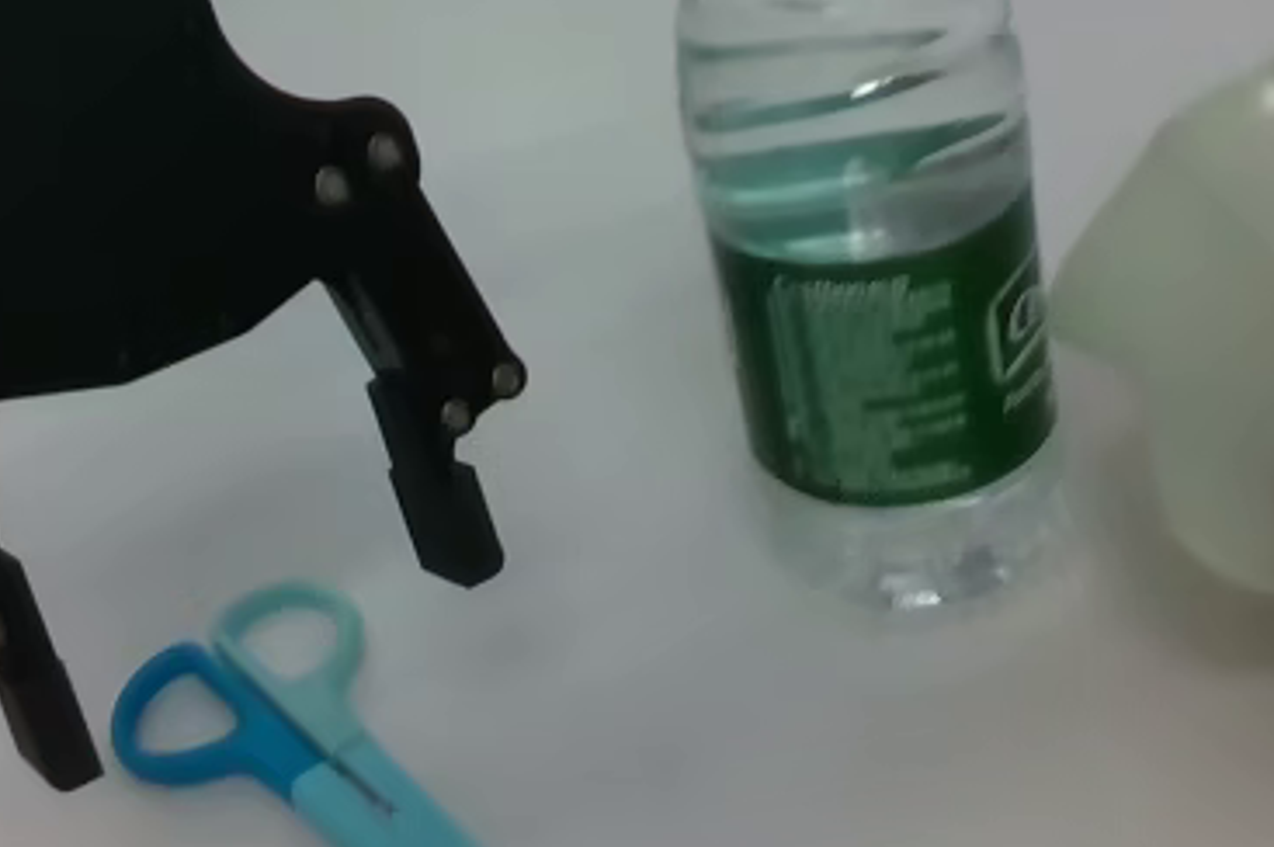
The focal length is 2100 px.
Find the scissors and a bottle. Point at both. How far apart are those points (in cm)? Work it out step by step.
Scissors: pixel (300, 741), depth ≈ 39.1 cm
Bottle: pixel (855, 98), depth ≈ 34.7 cm
Offset in the image plane ≈ 15.2 cm
Depth offset = 39.1 − 34.7 = 4.4 cm
Straight-line distance = √(offset in the image plane² + depth offset²) = √(15.2² + 4.4²) = 15.8 cm
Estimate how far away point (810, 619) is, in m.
0.401
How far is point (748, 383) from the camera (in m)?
0.389
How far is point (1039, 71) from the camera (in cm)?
57.3
